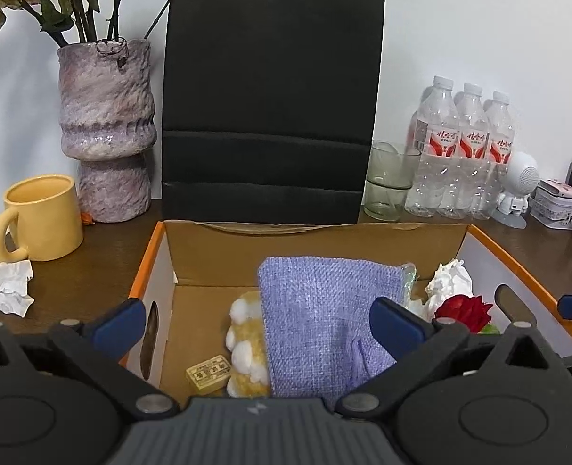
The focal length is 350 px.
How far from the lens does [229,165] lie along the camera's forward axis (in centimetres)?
41.5

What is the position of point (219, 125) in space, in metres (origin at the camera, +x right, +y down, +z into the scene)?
(-0.077, -0.125, 0.393)

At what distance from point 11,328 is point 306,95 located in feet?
1.31

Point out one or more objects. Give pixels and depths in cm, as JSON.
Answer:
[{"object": "yellow mug", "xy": [39, 219], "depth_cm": 31.6}, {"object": "crumpled tissue", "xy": [449, 280], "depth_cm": 32.5}, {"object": "black paper bag", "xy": [274, 96], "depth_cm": 38.6}, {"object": "orange-edged cardboard box", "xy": [317, 233], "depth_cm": 33.2}, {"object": "purple woven cloth", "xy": [317, 323], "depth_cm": 18.4}, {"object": "small gold block", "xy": [208, 375], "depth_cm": 23.6}]

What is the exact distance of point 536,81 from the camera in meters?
0.51

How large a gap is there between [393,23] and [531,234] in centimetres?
44.2

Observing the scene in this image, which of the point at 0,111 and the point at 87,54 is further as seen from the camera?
the point at 0,111

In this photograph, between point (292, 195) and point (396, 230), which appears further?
point (292, 195)

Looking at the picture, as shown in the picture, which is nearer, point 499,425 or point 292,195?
point 499,425

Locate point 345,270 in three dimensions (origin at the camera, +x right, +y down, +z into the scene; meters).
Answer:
(0.035, 0.022, 0.204)

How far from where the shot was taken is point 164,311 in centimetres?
27.3

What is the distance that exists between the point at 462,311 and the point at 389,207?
286mm

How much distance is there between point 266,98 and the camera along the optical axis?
0.39 metres

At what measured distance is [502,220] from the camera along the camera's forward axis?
567 millimetres

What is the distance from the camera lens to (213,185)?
0.42 m

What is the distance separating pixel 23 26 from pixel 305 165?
1.686 feet

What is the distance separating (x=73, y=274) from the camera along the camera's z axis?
33.0 centimetres

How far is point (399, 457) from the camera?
4.7 cm
